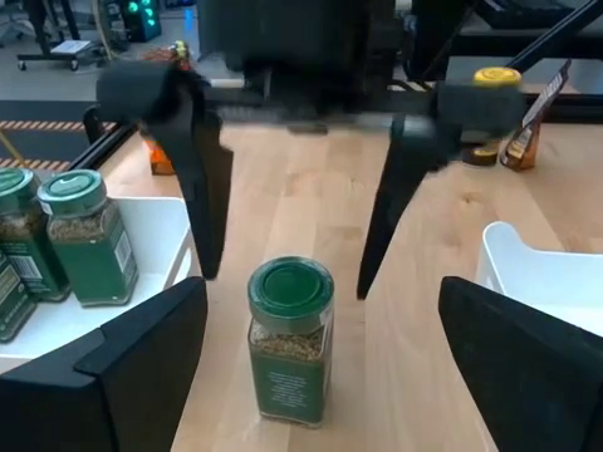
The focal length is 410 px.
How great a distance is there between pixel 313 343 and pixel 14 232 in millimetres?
237

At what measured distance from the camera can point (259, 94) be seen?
18.0 centimetres

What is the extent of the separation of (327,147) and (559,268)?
333 mm

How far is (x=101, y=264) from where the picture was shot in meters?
0.301

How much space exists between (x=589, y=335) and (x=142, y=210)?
0.314 m

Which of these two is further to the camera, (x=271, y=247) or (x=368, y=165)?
(x=368, y=165)

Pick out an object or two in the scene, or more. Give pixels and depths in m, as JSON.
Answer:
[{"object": "green-lidded jar", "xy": [290, 338], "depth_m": 0.206}]

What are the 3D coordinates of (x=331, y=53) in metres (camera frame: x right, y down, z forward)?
(0.009, -0.056, 0.133)

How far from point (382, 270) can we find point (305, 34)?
272 mm

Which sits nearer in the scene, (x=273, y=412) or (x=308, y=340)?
(x=308, y=340)

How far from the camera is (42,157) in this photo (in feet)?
8.133

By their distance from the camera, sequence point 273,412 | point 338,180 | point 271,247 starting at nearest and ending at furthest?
1. point 273,412
2. point 271,247
3. point 338,180

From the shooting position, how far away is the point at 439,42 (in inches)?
32.98

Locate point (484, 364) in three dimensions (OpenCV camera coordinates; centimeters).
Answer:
(3.9, 3.0, 8.8)

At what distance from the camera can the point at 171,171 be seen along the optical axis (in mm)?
510

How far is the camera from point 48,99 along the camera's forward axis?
3294 millimetres

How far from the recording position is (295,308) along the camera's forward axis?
0.197 metres

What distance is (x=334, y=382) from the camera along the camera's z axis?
0.282m
